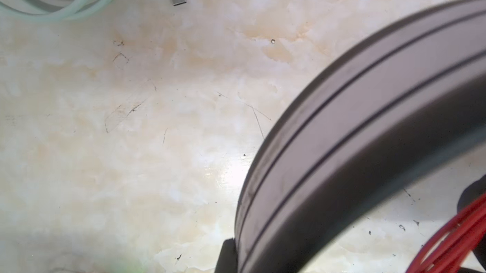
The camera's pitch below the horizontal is 73°.
